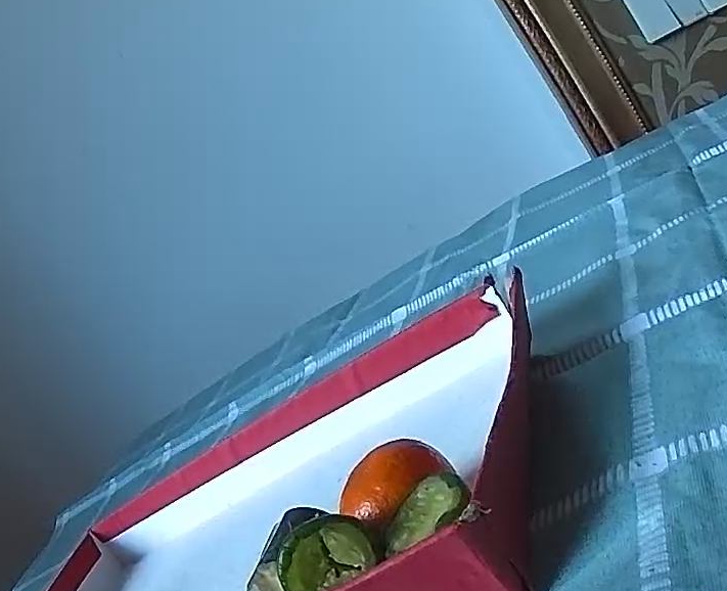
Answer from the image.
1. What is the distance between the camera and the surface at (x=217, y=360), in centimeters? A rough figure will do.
102 cm
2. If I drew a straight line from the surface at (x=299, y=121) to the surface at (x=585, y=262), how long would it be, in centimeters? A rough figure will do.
59 cm
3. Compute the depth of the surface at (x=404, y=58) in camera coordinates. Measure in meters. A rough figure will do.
0.92 m
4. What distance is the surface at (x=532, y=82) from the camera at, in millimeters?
912 mm
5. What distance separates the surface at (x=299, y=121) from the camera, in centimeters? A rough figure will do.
94 cm
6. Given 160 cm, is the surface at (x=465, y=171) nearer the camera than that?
Yes
